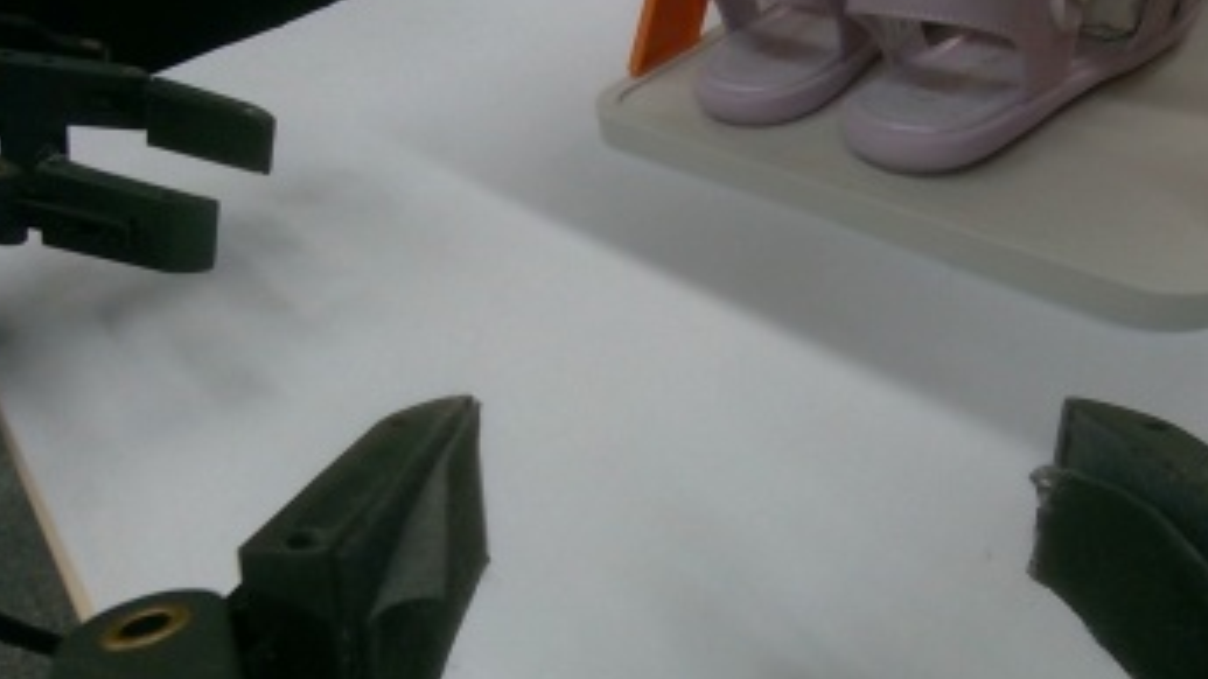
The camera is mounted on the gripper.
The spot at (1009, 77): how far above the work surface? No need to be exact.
approx. 3 centimetres
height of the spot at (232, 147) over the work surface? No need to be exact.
approx. 4 centimetres
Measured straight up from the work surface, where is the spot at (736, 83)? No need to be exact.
approx. 2 centimetres
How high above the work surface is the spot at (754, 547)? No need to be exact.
approx. 0 centimetres
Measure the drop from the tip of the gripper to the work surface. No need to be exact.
approx. 6 centimetres
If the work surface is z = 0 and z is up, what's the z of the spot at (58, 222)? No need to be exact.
approx. 6 centimetres
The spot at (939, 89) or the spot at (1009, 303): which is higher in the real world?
the spot at (939, 89)
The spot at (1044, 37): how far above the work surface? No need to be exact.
approx. 4 centimetres
